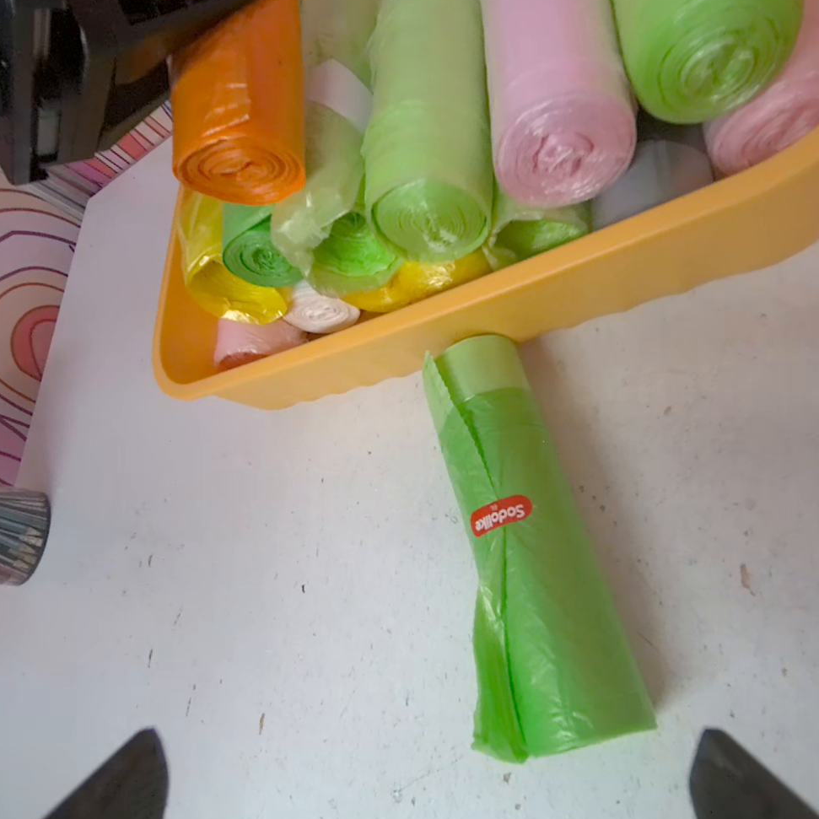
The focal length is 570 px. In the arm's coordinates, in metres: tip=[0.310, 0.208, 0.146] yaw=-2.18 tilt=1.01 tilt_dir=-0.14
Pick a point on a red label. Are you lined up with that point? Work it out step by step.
Red label: pixel (514, 508)
Spot straight below the gripper: (625, 731)
Gap right in the picture ≈ -0.029 m
Gap up in the picture ≈ 0.068 m
Picture right, in the arm's axes = (cos(yaw), sin(yaw)) = (cos(-2.18), sin(-2.18)) = (-0.572, -0.820)
Picture up, in the arm's axes = (-sin(yaw), cos(yaw)) = (0.820, -0.572)
Move = gap right · picture right + gap up · picture up = -0.029 · (-0.572, -0.820) + 0.068 · (0.820, -0.572) = (0.072, -0.015) m
Target = tip + move = (0.310, 0.208) + (0.072, -0.015) = (0.382, 0.193) m
Length of the move = √(0.072² + (-0.015)²) = 0.074 m
Lined up (within 0.02 m)? 0.074 ≥ 0.02, so no
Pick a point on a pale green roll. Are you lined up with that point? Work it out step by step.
Pale green roll: pixel (429, 170)
Spot straight below the gripper: (625, 731)
Gap right in the picture ≈ -0.027 m
Gap up in the picture ≈ 0.169 m
Picture right, in the arm's axes = (cos(yaw), sin(yaw)) = (cos(-2.18), sin(-2.18)) = (-0.572, -0.820)
Picture up, in the arm's axes = (-sin(yaw), cos(yaw)) = (0.820, -0.572)
Move = gap right · picture right + gap up · picture up = -0.027 · (-0.572, -0.820) + 0.169 · (0.820, -0.572) = (0.154, -0.075) m
Target = tip + move = (0.310, 0.208) + (0.154, -0.075) = (0.464, 0.133) m
Length of the move = √(0.154² + (-0.075)²) = 0.171 m
Lined up (within 0.02 m)? 0.171 ≥ 0.02, so no
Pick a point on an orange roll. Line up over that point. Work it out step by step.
Orange roll: pixel (238, 72)
Spot straight below the gripper: (625, 731)
Gap right in the picture ≈ -0.072 m
Gap up in the picture ≈ 0.194 m
Picture right, in the arm's axes = (cos(yaw), sin(yaw)) = (cos(-2.18), sin(-2.18)) = (-0.572, -0.820)
Picture up, in the arm's axes = (-sin(yaw), cos(yaw)) = (0.820, -0.572)
Move = gap right · picture right + gap up · picture up = -0.072 · (-0.572, -0.820) + 0.194 · (0.820, -0.572) = (0.200, -0.052) m
Target = tip + move = (0.310, 0.208) + (0.200, -0.052) = (0.510, 0.156) m
Length of the move = √(0.200² + (-0.052)²) = 0.207 m
Lined up already (within 0.02 m)? 0.207 ≥ 0.02, so no
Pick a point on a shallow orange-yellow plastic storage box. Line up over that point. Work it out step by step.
Shallow orange-yellow plastic storage box: pixel (744, 223)
Spot straight below the gripper: (625, 731)
Gap right in the picture ≈ 0.060 m
Gap up in the picture ≈ 0.129 m
Picture right, in the arm's axes = (cos(yaw), sin(yaw)) = (cos(-2.18), sin(-2.18)) = (-0.572, -0.820)
Picture up, in the arm's axes = (-sin(yaw), cos(yaw)) = (0.820, -0.572)
Move = gap right · picture right + gap up · picture up = 0.060 · (-0.572, -0.820) + 0.129 · (0.820, -0.572) = (0.071, -0.123) m
Target = tip + move = (0.310, 0.208) + (0.071, -0.123) = (0.381, 0.085) m
Length of the move = √(0.071² + (-0.123)²) = 0.142 m
Lined up already (within 0.02 m)? 0.142 ≥ 0.02, so no
